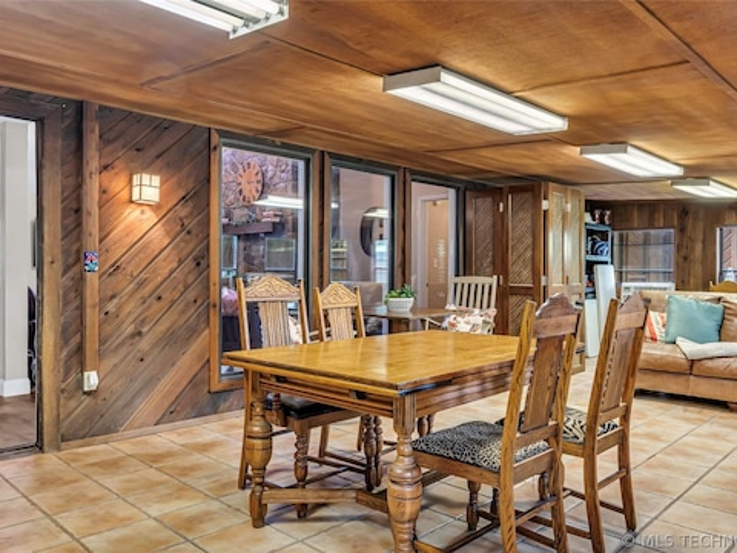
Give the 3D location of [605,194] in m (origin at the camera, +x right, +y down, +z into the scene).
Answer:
(3.17, -1.10, 8.37)

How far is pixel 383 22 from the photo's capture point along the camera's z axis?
248cm

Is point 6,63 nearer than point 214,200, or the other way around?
point 6,63

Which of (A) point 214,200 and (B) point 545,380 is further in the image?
(A) point 214,200

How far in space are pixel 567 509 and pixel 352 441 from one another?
5.20ft

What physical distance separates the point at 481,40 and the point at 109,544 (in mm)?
2597

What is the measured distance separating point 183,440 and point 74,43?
2.52 meters

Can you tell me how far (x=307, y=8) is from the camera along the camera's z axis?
2368mm

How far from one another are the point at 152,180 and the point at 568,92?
8.85ft

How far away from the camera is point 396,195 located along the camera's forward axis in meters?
6.20

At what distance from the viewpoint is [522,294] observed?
671 centimetres

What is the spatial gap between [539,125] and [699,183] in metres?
3.56

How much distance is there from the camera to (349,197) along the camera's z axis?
6.14m

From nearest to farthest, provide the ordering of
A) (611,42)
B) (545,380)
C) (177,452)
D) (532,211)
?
(545,380) → (611,42) → (177,452) → (532,211)

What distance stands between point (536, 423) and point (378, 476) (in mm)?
1240

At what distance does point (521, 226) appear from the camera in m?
6.72

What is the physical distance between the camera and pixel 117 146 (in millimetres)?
4186

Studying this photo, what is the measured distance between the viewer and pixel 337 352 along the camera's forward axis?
2882 millimetres

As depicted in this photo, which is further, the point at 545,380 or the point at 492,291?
the point at 492,291

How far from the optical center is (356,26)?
8.31ft

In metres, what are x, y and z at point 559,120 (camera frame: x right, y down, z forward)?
(1.20, -0.98, 3.94)

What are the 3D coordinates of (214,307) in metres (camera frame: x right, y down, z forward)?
(-1.14, 0.23, 4.69)

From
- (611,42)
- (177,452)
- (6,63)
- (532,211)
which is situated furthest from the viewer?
(532,211)
